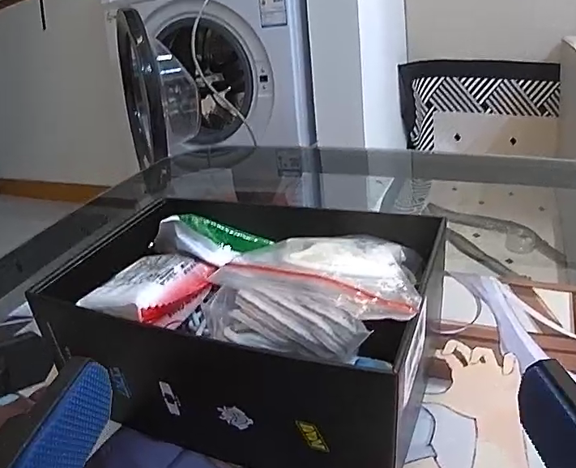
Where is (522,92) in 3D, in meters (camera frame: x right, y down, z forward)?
(0.747, -0.454, 1.424)

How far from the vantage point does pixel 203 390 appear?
0.186 meters

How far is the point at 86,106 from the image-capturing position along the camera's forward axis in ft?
5.250

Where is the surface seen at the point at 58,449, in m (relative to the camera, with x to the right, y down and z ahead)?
(-0.044, 0.041, 0.082)

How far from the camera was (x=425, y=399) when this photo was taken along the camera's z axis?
0.227 m

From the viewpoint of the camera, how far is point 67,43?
1.509 meters

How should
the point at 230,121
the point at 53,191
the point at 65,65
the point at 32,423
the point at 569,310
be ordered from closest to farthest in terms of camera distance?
the point at 32,423
the point at 569,310
the point at 230,121
the point at 65,65
the point at 53,191

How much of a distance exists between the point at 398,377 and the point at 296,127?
110.1cm

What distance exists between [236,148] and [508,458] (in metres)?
0.572

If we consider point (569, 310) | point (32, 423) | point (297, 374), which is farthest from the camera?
point (569, 310)

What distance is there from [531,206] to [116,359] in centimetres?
40.7

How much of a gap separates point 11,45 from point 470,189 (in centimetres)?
185.3

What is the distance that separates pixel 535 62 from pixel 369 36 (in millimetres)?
614

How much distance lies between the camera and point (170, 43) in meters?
1.244

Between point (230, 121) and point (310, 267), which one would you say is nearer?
point (310, 267)

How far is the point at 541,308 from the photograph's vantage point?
0.276 m

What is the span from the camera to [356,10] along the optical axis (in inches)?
41.60

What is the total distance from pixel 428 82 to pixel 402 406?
1.535 metres

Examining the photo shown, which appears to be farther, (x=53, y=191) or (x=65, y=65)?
(x=53, y=191)

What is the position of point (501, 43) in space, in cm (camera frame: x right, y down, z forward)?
(67.5, -61.0, 140.0)

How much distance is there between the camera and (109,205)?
538 millimetres

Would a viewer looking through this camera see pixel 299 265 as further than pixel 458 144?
No

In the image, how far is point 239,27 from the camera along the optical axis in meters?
1.144
